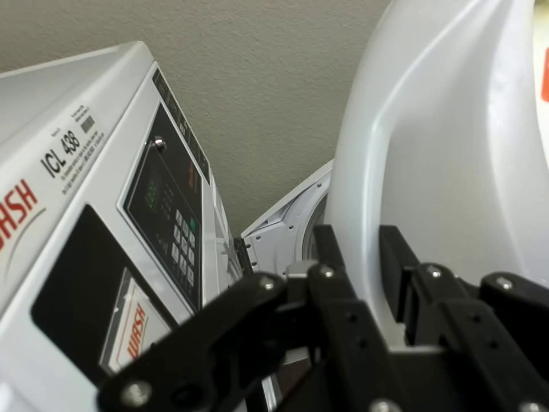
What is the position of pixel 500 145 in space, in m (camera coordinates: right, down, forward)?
(0.095, -0.025, 0.176)

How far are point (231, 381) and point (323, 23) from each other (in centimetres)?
79.6

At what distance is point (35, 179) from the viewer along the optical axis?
0.215 meters

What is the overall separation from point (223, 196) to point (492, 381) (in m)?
0.861

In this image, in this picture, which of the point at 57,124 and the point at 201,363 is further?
the point at 57,124

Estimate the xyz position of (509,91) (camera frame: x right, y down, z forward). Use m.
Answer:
(0.099, -0.048, 0.176)

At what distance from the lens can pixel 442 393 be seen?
0.083 metres

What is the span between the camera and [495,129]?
17.6cm

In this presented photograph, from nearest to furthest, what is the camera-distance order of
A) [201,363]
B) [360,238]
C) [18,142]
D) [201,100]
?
[201,363], [360,238], [18,142], [201,100]

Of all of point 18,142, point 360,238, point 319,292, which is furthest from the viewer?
point 18,142

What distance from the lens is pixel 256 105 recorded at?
84.4cm

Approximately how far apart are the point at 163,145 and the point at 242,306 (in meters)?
0.390

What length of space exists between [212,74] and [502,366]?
795mm

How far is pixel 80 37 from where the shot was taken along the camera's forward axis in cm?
74.6

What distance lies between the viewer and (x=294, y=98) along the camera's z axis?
84.9 cm

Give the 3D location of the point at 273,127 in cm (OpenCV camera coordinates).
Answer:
(-0.3, -16.2, 87.0)

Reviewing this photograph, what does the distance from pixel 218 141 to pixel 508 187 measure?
0.735 m

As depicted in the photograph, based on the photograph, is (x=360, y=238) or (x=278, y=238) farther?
(x=278, y=238)

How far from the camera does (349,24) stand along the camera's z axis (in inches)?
31.45

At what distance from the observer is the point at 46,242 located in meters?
0.202

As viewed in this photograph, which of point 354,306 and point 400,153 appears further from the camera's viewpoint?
point 400,153

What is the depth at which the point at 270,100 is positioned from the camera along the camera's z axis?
0.845 m

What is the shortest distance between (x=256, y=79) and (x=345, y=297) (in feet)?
2.495
